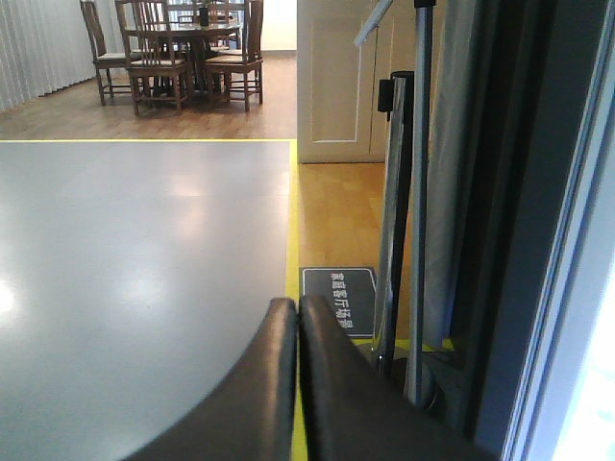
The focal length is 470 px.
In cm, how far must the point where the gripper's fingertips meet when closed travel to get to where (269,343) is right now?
3.0

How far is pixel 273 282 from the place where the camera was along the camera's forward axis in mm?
1862

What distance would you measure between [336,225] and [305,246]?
266mm

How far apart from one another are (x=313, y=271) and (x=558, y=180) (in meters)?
1.569

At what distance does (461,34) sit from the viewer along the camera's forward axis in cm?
112.9

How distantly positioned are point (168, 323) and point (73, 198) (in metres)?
1.439

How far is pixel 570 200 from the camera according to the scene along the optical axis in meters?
0.394

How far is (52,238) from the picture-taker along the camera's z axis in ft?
7.402

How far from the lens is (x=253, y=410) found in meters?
0.070

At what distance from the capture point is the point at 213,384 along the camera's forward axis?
1373 millimetres

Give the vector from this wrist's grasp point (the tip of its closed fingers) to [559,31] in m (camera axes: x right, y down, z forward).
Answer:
(0.200, -0.167, 0.243)

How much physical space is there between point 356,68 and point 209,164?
45.26 inches

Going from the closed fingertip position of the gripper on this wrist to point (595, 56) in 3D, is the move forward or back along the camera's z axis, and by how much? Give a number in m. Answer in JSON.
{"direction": "forward", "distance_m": 0.230}

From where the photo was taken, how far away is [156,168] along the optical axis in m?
3.171

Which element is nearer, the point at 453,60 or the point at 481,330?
the point at 481,330

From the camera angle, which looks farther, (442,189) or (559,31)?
(442,189)

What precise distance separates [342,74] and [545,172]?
9.012 feet

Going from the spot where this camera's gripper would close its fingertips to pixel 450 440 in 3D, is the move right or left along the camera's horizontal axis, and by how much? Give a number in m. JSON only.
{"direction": "right", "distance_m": 0.019}

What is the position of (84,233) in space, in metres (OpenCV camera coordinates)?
(-1.020, 0.110, 2.293)

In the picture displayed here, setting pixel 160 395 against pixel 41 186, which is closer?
pixel 160 395

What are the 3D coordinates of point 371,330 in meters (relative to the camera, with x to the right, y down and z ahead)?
(0.247, 0.397, 1.574)

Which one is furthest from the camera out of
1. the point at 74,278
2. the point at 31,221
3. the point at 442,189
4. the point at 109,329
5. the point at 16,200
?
the point at 16,200

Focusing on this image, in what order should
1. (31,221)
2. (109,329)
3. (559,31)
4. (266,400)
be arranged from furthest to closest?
(31,221)
(109,329)
(559,31)
(266,400)

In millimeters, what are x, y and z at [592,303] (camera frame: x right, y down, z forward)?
(260, 82, 421)

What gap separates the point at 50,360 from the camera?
148.7 centimetres

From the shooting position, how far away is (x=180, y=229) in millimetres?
2316

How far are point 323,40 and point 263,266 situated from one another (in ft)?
5.345
